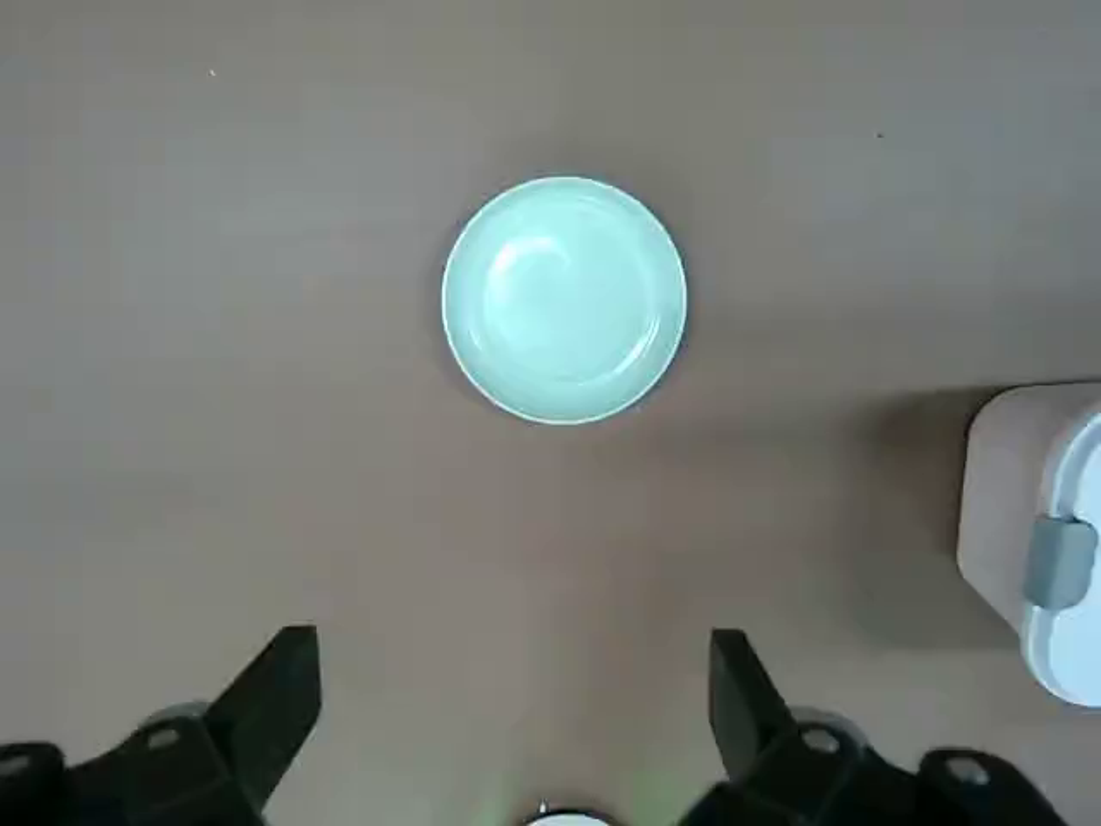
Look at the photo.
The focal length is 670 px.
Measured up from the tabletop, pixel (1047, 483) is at 14.3 centimetres.
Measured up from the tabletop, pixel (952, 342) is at 0.0 centimetres.
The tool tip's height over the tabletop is 43.6 centimetres.
